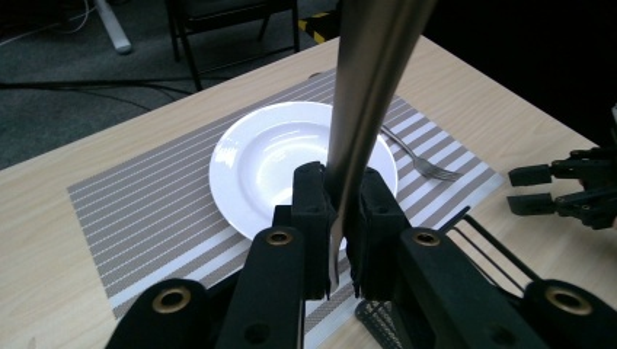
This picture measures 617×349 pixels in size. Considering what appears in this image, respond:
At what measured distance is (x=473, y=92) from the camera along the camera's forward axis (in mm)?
510

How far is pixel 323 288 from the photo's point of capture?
8.2cm

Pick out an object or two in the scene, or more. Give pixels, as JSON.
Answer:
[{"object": "table knife", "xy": [367, 95]}]

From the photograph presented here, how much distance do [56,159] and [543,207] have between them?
560 millimetres

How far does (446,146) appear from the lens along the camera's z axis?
43.7 centimetres

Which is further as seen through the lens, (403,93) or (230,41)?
(230,41)

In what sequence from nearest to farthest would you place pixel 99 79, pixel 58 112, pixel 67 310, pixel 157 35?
pixel 67 310 → pixel 58 112 → pixel 99 79 → pixel 157 35

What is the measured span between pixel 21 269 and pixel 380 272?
380mm

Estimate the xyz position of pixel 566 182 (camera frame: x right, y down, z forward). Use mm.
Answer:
(342, 10, 415)

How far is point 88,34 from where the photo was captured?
1562 mm

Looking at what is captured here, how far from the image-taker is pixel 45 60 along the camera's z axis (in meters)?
1.42

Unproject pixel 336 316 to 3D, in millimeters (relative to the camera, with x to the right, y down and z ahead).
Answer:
(27, 136, 301)

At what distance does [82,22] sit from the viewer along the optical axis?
1603 mm

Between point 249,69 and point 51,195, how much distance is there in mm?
1217

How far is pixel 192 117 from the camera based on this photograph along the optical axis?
438mm

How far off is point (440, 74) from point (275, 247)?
0.55m

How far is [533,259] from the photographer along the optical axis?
34.8cm

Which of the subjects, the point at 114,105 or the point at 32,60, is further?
the point at 32,60
